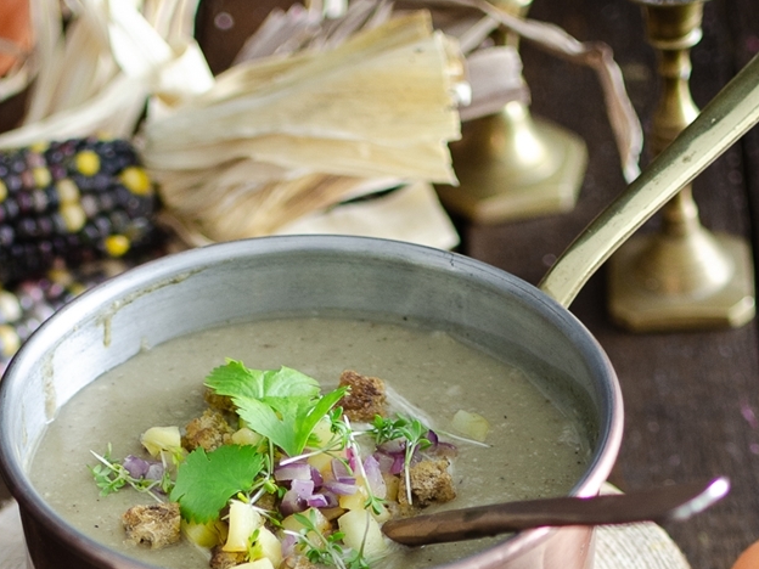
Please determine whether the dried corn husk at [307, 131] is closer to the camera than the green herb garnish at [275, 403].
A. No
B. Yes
A
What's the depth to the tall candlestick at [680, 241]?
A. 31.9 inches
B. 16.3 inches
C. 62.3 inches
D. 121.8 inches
A
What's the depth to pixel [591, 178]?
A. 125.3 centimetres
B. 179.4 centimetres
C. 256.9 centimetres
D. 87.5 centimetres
D
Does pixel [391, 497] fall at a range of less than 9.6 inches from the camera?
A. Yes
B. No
B
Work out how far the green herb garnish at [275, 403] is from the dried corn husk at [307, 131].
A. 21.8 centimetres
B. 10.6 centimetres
A
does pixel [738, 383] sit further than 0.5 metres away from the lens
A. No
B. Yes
B
